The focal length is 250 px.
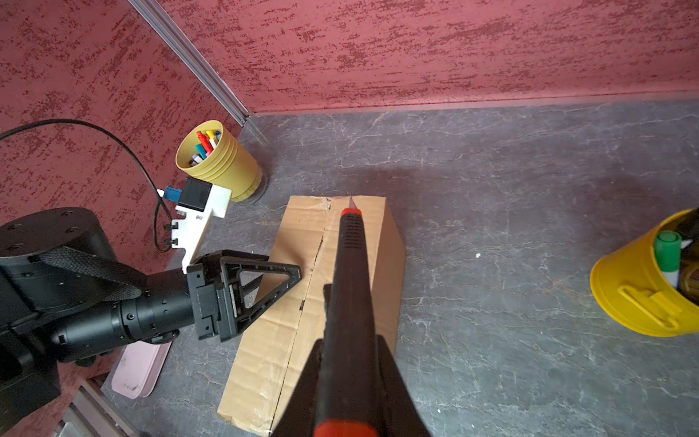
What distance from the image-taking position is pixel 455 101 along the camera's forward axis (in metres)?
0.506

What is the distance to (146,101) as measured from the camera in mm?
576

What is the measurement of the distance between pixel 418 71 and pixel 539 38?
0.192 meters

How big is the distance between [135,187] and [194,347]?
37.6 cm

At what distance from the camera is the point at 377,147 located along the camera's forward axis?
526mm

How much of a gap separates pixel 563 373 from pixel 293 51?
67.7cm

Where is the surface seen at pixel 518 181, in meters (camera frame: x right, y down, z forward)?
(0.278, -0.046, 0.395)

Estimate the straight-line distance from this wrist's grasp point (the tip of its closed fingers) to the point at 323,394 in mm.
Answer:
44

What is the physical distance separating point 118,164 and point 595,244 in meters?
0.875

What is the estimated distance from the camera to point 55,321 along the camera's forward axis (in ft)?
0.660

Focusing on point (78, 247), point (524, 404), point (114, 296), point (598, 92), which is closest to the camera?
point (78, 247)

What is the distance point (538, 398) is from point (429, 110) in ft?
1.533

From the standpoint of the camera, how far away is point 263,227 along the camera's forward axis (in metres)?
0.543

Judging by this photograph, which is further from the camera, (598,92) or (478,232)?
(598,92)

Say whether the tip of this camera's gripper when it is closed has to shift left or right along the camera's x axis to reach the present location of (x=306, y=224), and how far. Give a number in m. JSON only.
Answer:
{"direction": "left", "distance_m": 0.045}

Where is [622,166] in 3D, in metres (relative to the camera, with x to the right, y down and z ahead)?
(0.398, -0.061, 0.352)

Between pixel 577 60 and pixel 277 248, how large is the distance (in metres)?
0.532

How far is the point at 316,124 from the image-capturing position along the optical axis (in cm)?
62.9

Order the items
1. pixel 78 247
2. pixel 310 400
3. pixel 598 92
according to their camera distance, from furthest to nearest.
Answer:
pixel 598 92, pixel 78 247, pixel 310 400

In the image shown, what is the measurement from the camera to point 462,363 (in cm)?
32.2

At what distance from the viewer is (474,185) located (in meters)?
0.418

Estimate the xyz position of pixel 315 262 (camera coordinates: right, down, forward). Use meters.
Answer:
(-0.032, 0.052, 0.271)

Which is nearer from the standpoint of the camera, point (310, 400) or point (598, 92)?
point (310, 400)

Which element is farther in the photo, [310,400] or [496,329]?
[496,329]

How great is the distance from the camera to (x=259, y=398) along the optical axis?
232 millimetres

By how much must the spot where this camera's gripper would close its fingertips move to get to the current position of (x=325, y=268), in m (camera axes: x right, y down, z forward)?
(-0.020, 0.006, 0.170)

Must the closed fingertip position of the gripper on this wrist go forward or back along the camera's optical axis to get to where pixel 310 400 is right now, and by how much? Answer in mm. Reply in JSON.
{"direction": "back", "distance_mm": 28}
